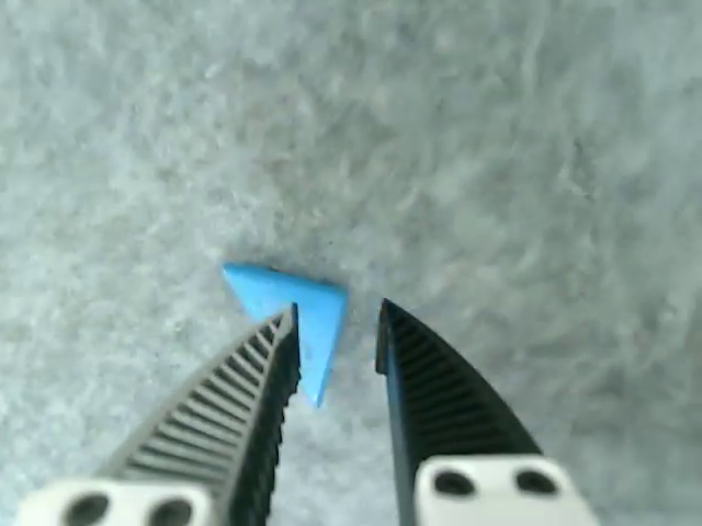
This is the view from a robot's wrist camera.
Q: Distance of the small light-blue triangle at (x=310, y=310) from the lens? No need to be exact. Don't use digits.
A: Thirteen centimetres
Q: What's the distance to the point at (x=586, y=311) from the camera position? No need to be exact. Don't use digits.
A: Thirteen centimetres
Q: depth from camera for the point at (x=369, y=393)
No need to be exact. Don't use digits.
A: Fourteen centimetres
